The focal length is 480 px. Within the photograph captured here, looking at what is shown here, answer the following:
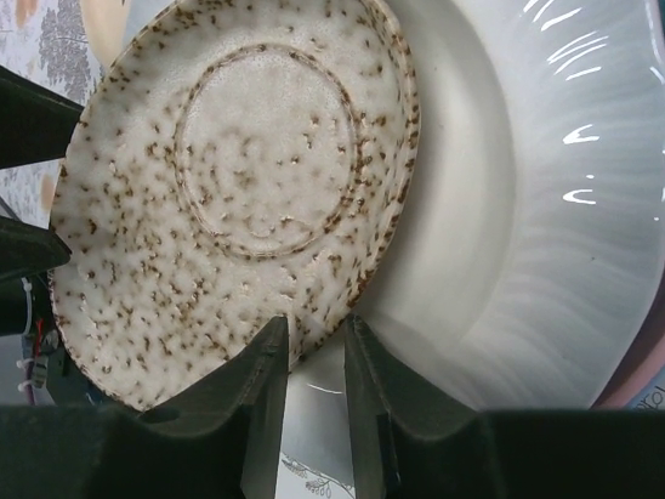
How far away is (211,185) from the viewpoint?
161mm

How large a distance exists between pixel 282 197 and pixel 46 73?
44.0cm

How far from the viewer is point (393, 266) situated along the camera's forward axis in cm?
12.7

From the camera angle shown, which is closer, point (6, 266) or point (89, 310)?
point (6, 266)

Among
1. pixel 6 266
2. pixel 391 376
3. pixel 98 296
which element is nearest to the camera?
pixel 391 376

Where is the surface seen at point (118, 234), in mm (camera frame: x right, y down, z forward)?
(-81, -5, 177)

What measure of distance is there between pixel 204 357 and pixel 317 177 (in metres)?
0.076

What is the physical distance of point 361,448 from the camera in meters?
0.100

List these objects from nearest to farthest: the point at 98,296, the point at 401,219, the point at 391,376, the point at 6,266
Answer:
the point at 391,376, the point at 401,219, the point at 6,266, the point at 98,296

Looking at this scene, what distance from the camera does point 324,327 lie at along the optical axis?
0.459 feet

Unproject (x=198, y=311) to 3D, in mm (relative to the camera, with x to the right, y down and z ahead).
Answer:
(-48, 22, 168)

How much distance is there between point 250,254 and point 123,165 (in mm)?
61

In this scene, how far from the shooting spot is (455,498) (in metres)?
0.043

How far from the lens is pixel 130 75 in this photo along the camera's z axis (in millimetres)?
159

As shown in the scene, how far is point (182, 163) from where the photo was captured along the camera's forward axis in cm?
16.4

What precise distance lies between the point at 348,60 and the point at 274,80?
0.026 metres

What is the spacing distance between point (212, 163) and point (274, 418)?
88 millimetres

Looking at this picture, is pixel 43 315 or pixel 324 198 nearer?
pixel 324 198

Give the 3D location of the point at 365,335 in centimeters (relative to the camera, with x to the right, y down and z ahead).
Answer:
(0.8, 2.2, 12.0)

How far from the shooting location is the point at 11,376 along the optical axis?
1.911ft

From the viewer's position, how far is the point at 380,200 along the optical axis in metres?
0.129

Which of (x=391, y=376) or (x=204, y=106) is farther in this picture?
(x=204, y=106)

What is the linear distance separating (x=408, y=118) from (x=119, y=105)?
10.5 centimetres
